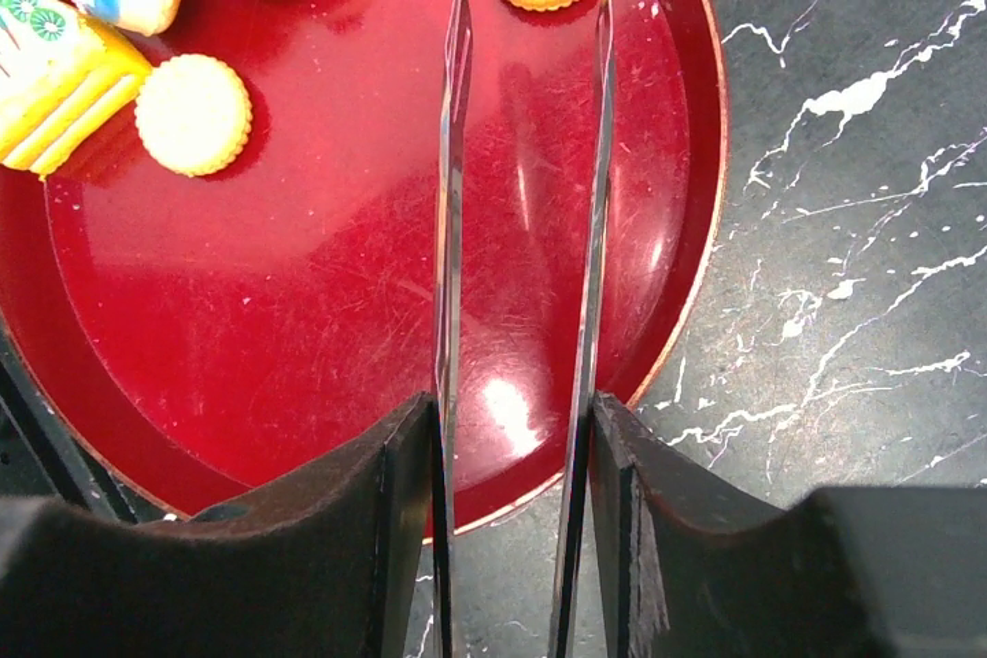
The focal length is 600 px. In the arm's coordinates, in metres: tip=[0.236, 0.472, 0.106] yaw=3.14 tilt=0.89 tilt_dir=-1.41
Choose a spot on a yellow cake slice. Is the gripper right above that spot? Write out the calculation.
Yellow cake slice: pixel (62, 82)
Going straight down, the gripper lands at: (558, 380)
Error right in the image ~ -0.187 m
Error up in the image ~ 0.116 m
Image right, in the arm's axes = (cos(yaw), sin(yaw)) = (cos(3.14), sin(3.14)) = (-1.000, 0.002)
Image up, in the arm's axes = (-sin(yaw), cos(yaw)) = (-0.002, -1.000)
Move = error right * image right + error up * image up = -0.187 * (-1.000, 0.002) + 0.116 * (-0.002, -1.000) = (0.187, -0.116) m
New position = tip + move = (0.236, 0.472) + (0.187, -0.116) = (0.423, 0.356) m
Length of the move = sqrt(0.187**2 + (-0.116)**2) = 0.220 m
Lined up (within 0.02 m)? 0.220 >= 0.02, so no
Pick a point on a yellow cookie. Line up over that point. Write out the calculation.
Yellow cookie: pixel (195, 113)
Going straight down, the gripper lands at: (558, 380)
Error right in the image ~ -0.143 m
Error up in the image ~ 0.107 m
Image right, in the arm's axes = (cos(yaw), sin(yaw)) = (cos(3.14), sin(3.14)) = (-1.000, 0.002)
Image up, in the arm's axes = (-sin(yaw), cos(yaw)) = (-0.002, -1.000)
Move = error right * image right + error up * image up = -0.143 * (-1.000, 0.002) + 0.107 * (-0.002, -1.000) = (0.143, -0.107) m
New position = tip + move = (0.236, 0.472) + (0.143, -0.107) = (0.379, 0.365) m
Length of the move = sqrt(0.143**2 + (-0.107)**2) = 0.179 m
Already lined up (within 0.02 m)? 0.179 >= 0.02, so no
